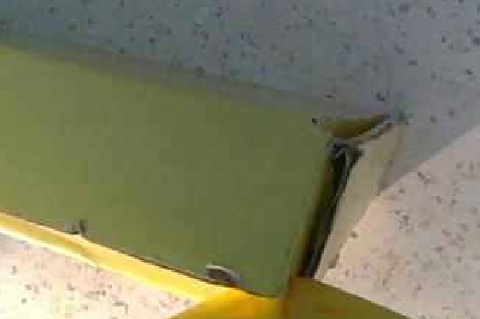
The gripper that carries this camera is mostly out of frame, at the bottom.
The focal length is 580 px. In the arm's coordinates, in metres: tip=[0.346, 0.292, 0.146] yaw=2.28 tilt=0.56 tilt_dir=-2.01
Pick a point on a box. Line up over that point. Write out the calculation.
Box: at (193, 184)
Going straight down, the gripper lands at: (373, 201)
Error right in the image ~ -0.011 m
Error up in the image ~ 0.021 m
Image right, in the arm's axes = (cos(yaw), sin(yaw)) = (cos(2.28), sin(2.28)) = (-0.651, 0.759)
Image up, in the arm's axes = (-sin(yaw), cos(yaw)) = (-0.759, -0.651)
Move = error right * image right + error up * image up = -0.011 * (-0.651, 0.759) + 0.021 * (-0.759, -0.651) = (-0.009, -0.022) m
New position = tip + move = (0.346, 0.292) + (-0.009, -0.022) = (0.337, 0.270) m
Length of the move = sqrt((-0.009)**2 + (-0.022)**2) = 0.024 m
Already lined up (within 0.02 m)? 0.024 >= 0.02, so no
